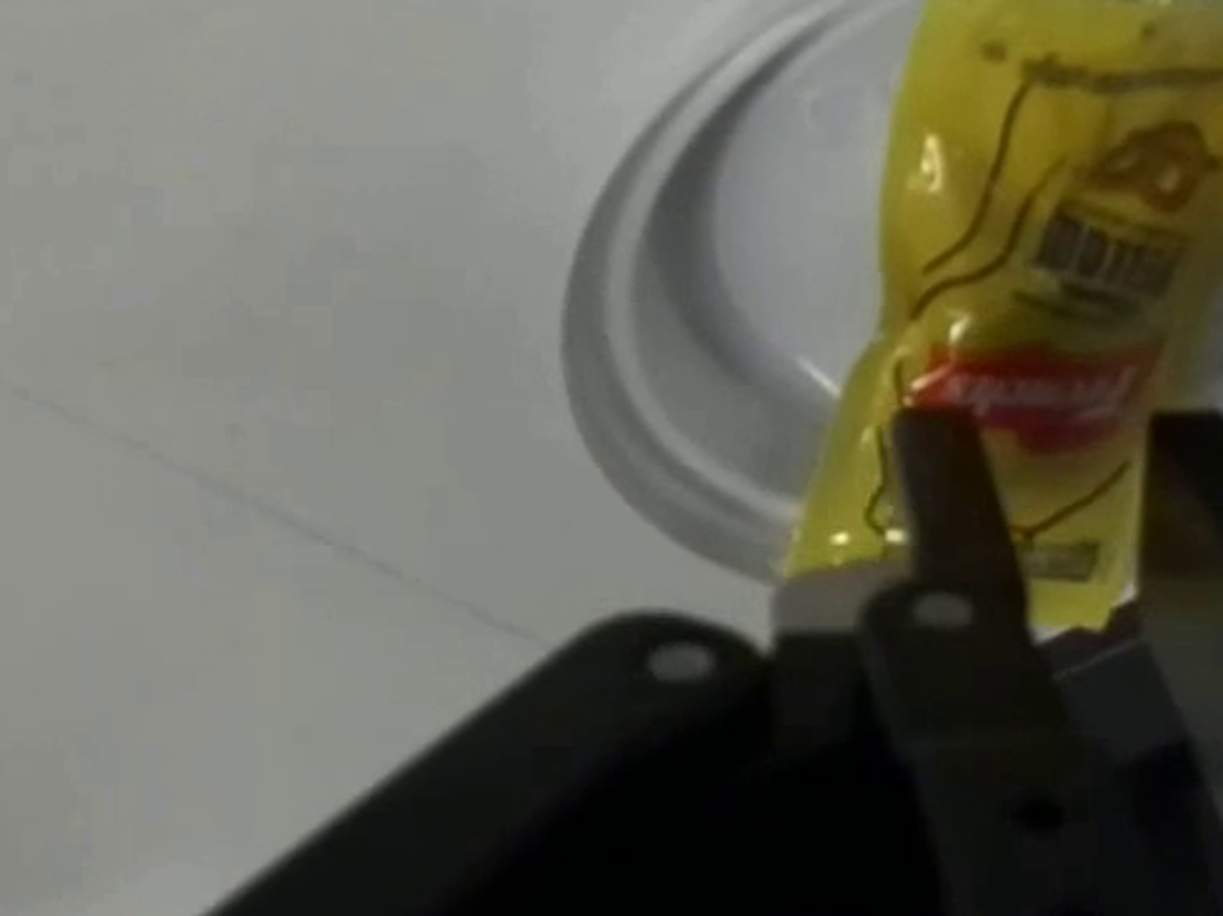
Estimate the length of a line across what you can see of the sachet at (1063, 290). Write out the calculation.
True span: about 3.3 cm
Edge pixels: (878, 246), (1207, 325)
Apparent span = sqrt((1207 - 878)^2 + (325 - 246)^2) = 338 px
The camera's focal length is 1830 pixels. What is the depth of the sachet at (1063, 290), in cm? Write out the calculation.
Distance from the camera = focal length * true span / apparent span = 1830 * 3.3 / 338 = 17.9 cm
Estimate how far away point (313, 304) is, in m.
0.19
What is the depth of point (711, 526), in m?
0.22
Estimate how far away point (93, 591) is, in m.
0.22
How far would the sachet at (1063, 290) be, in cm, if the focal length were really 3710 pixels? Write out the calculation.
Distance from the camera = focal length * true span / apparent span = 3710 * 3.3 / 338 = 36.2 cm
